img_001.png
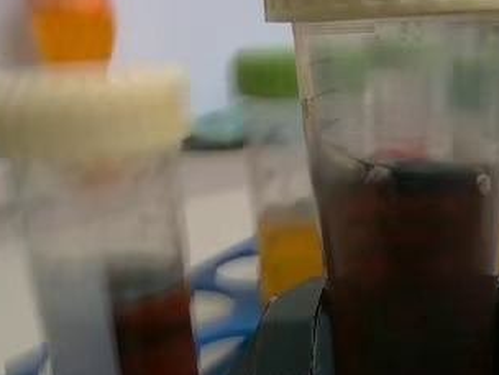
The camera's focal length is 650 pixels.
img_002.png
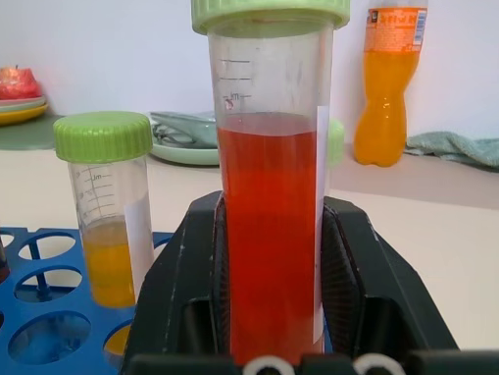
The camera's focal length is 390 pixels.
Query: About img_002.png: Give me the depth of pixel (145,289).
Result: ~68 millimetres
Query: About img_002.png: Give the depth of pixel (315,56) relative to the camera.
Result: ~80 millimetres
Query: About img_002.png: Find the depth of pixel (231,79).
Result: ~82 millimetres
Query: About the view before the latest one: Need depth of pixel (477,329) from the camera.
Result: ~77 millimetres
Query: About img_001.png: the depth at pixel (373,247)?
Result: ~76 millimetres
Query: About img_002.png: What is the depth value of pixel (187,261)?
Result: ~73 millimetres
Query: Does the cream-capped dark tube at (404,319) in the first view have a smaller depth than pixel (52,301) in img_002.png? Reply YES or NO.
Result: YES
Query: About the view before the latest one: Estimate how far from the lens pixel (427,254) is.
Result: ~74 millimetres
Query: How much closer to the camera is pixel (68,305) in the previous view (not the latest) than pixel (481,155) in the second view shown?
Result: 350 millimetres
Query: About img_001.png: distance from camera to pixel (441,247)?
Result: ~74 millimetres
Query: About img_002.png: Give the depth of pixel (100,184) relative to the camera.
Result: ~131 millimetres
